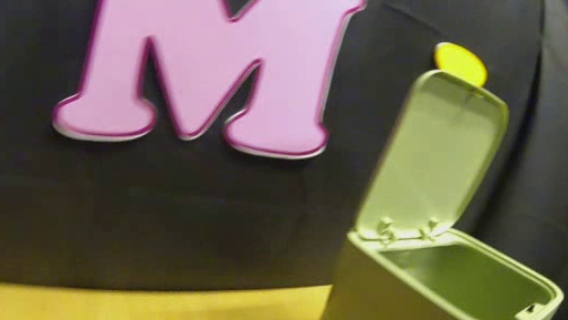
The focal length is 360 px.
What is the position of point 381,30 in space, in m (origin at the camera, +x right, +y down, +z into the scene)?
(0.154, -0.218, 0.485)

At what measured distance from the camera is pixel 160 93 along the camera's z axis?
0.397m

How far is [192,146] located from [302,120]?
152mm

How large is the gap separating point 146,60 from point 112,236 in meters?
0.279

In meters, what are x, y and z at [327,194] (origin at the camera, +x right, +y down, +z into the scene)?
(0.068, 0.057, 0.536)

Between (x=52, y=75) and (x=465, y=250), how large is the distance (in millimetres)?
551

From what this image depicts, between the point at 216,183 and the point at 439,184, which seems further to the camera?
the point at 216,183

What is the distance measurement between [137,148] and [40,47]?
7.43 inches

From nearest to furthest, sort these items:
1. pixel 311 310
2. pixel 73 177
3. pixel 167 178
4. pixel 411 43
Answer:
1. pixel 73 177
2. pixel 167 178
3. pixel 411 43
4. pixel 311 310

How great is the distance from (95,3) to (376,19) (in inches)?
14.73

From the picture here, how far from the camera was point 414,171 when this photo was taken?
341mm

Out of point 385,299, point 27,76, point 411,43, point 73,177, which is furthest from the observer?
point 411,43

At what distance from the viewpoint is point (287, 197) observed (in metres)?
0.515

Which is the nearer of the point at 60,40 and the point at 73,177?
the point at 60,40

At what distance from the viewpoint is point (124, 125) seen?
39.0 centimetres

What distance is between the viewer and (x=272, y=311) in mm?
594

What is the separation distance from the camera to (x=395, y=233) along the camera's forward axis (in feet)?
1.215

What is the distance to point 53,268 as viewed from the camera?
16.68 inches

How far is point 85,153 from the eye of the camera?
382mm

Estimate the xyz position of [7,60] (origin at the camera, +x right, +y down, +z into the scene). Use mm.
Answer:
(-300, -145, 298)

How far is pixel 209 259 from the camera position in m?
0.526

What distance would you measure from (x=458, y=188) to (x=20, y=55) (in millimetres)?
538

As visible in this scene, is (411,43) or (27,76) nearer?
(27,76)
